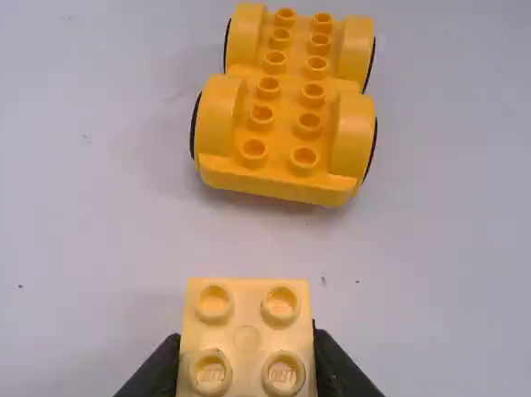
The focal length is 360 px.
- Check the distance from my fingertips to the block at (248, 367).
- 0.011 meters
